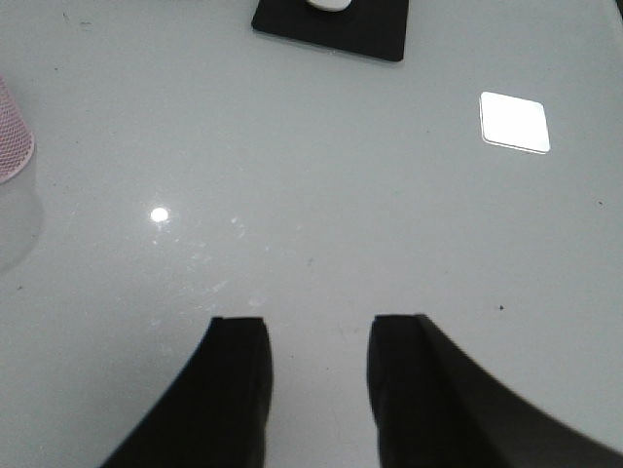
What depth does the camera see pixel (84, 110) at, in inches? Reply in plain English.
Pixel (84, 110) lies at roughly 16.2 inches from the camera.
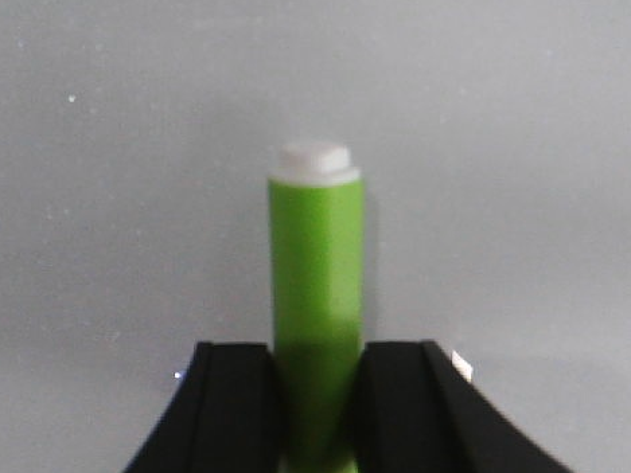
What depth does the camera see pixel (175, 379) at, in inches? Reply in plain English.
Pixel (175, 379) lies at roughly 4.7 inches from the camera.
